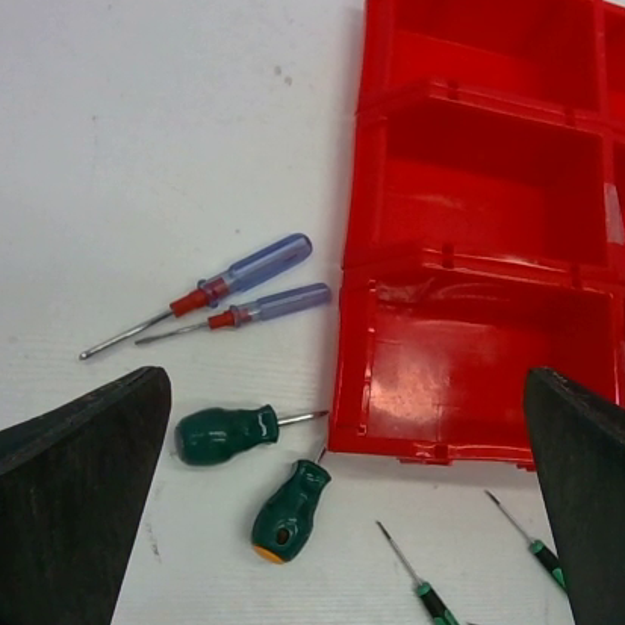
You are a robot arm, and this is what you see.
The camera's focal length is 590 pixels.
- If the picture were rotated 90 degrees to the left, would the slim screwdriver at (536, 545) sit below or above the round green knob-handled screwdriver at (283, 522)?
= above
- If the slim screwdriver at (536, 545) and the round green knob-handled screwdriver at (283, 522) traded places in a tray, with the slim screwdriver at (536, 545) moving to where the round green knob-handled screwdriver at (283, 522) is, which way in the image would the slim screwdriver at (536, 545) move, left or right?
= left
